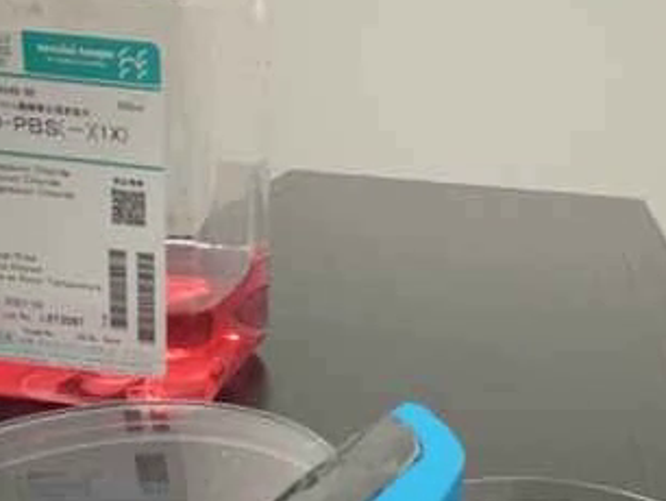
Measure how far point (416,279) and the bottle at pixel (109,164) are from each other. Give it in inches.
About 7.7 in.
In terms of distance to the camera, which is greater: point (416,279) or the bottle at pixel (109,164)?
Looks like point (416,279).
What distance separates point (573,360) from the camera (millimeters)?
329 mm, roughly.
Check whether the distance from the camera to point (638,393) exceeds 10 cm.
yes
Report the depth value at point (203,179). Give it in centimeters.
Roughly 26.2 cm.
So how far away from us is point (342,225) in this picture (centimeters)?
The camera is 51.7 cm from point (342,225).
